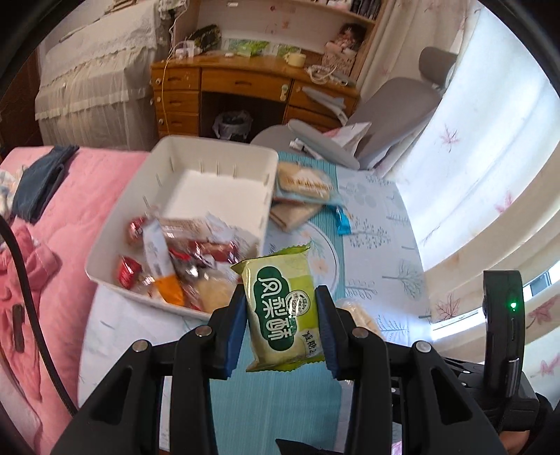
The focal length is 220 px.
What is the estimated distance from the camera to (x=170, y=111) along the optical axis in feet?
3.368

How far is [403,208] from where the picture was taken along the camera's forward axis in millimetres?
521

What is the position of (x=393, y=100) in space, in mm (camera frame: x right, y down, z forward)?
(418, -498, 586)

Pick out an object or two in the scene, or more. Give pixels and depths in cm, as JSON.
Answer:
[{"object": "wooden desk", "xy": [245, 88], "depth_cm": 91.1}, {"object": "white bin", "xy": [245, 165], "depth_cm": 42.0}, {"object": "green packet", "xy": [280, 312], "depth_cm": 9.8}, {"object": "grey chair", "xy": [392, 105], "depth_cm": 58.3}]

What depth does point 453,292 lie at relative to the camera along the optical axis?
1.028 ft

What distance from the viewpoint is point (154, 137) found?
123.2cm

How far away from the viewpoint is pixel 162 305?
8.89 inches

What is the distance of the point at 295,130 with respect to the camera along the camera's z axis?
502 millimetres

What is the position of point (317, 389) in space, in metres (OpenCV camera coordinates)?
(0.058, 0.229, 0.260)

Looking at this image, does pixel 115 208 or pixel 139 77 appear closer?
pixel 115 208

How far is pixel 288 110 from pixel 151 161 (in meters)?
0.896

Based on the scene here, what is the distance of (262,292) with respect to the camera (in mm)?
99

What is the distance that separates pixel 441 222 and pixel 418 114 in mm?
307

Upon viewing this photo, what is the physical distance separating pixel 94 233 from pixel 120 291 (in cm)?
39.4

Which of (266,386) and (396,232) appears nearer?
(266,386)

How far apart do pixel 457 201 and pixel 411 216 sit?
0.545ft

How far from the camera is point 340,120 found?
926 millimetres

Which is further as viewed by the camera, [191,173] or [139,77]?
[139,77]
